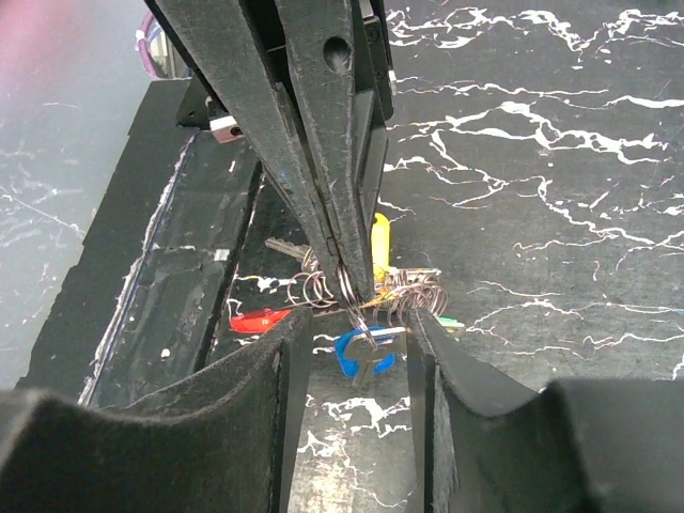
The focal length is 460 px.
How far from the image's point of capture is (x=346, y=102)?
137mm

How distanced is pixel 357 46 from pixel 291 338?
98mm

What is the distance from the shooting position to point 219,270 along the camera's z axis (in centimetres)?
32.8

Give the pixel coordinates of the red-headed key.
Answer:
(259, 317)

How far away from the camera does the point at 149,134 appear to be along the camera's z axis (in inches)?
15.88

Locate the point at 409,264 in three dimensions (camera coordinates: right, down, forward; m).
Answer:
(0.044, 0.005, 0.298)

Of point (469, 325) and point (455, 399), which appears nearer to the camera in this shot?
point (455, 399)

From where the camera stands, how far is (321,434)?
260 mm

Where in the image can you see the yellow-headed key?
[381, 241]

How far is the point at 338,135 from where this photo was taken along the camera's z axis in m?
0.141

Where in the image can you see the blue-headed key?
(366,347)

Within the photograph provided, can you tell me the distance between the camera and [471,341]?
0.266 metres

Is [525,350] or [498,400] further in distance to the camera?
[525,350]

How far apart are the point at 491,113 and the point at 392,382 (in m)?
0.212

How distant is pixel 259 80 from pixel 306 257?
7.30 inches

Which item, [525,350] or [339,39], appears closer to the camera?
[339,39]

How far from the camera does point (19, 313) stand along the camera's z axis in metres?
0.343

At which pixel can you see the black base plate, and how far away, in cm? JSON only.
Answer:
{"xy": [168, 310], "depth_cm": 32.1}

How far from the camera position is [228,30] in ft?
0.423

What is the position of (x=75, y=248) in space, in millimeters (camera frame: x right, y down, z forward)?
(-197, -6, 360)

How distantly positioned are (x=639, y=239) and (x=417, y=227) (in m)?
0.139
